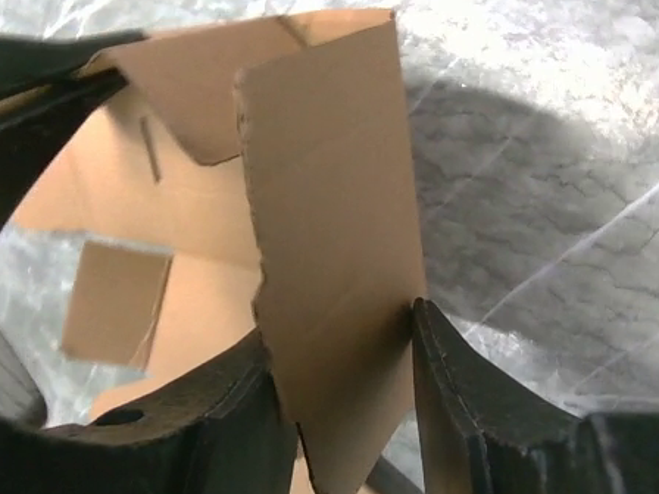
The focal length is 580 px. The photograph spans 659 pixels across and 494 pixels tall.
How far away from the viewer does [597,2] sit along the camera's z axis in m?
0.16

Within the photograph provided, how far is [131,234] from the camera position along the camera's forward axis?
297 mm

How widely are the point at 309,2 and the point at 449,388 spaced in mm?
187

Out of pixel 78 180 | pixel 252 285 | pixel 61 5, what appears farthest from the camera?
pixel 61 5

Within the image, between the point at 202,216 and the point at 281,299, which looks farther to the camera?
the point at 202,216

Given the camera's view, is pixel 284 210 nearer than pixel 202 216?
Yes

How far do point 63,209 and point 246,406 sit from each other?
280 millimetres

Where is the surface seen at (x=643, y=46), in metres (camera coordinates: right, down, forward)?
(0.090, -0.057, 0.157)

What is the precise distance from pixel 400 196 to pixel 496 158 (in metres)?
0.06

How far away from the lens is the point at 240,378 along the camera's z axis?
94 millimetres

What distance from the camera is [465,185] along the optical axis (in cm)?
19.3

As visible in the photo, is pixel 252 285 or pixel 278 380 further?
pixel 252 285

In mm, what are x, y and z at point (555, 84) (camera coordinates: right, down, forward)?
(70, -50, 173)

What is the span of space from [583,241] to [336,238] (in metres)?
0.09

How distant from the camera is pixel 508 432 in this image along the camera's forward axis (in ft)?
0.22

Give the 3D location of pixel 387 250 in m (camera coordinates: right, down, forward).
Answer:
(0.014, 0.001, 0.139)

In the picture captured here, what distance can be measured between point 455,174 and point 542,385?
2.97 inches

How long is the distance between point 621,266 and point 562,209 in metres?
0.02

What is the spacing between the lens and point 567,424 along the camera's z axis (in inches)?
2.80

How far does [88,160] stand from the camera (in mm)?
301

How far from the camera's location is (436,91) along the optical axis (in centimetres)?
19.8

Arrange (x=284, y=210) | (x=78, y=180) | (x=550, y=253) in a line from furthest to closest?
(x=78, y=180) > (x=550, y=253) > (x=284, y=210)

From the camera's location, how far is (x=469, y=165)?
191 mm
